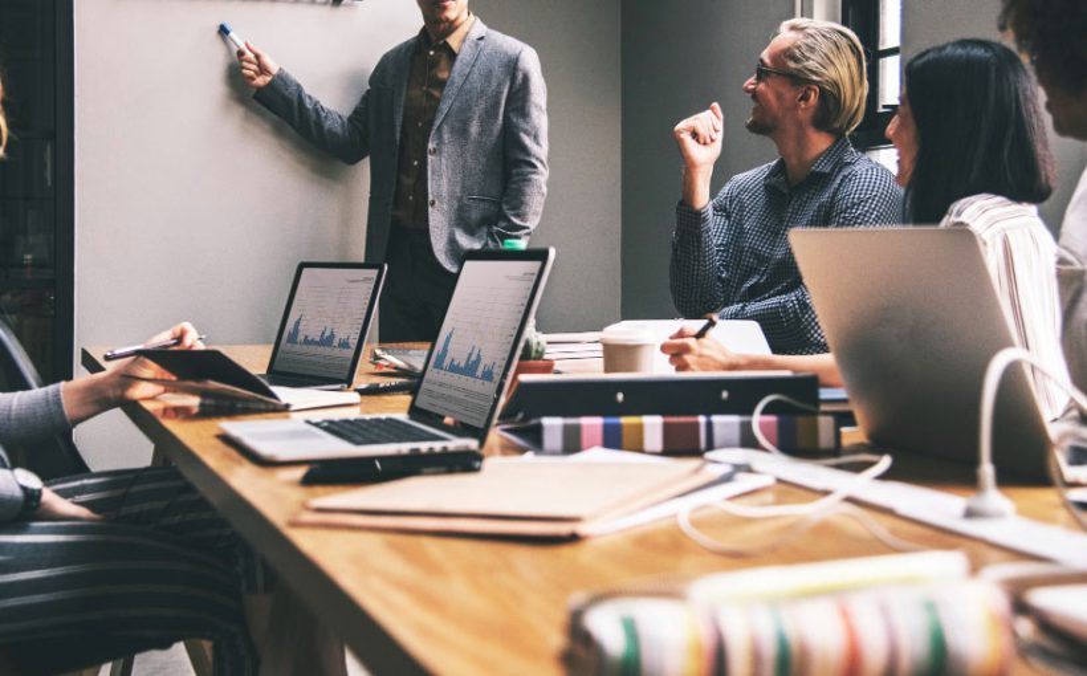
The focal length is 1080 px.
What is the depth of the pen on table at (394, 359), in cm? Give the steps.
Edge pixels: (373, 355), (421, 365)
Physical size ≈ 8.3 cm
Size in pixels = √((421 − 373)² + (365 − 355)²) = 49 px
Depth = focal length × physical size / size in pixels = 1080 × 8.3 / 49 = 182.9 cm
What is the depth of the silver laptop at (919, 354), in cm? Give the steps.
Edge pixels: (790, 233), (1047, 481)
Physical size ≈ 32.8 cm
Size in pixels = √((1047 − 790)² + (481 − 233)²) = 357 px
Depth = focal length × physical size / size in pixels = 1080 × 32.8 / 357 = 99.2 cm
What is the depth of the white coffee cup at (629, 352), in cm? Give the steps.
Edge pixels: (600, 344), (659, 344)
Physical size ≈ 8.0 cm
Size in pixels = 659 − 600 = 59 px
Depth = focal length × physical size / size in pixels = 1080 × 8.0 / 59 = 146.4 cm
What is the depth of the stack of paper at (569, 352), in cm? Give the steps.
Edge pixels: (544, 352), (602, 352)
Physical size ≈ 9.8 cm
Size in pixels = 602 − 544 = 58 px
Depth = focal length × physical size / size in pixels = 1080 × 9.8 / 58 = 182.5 cm
